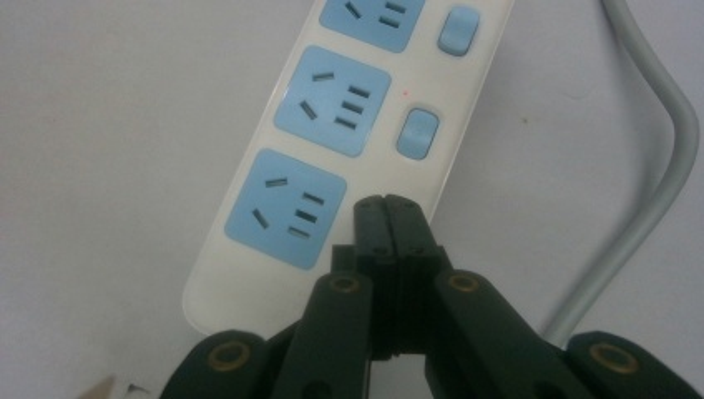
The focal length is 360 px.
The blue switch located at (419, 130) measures 1.1 cm across.
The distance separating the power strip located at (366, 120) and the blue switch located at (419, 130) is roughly 1.9 cm.
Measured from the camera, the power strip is 12.9 cm away.
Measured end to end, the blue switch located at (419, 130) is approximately 1.8 cm.
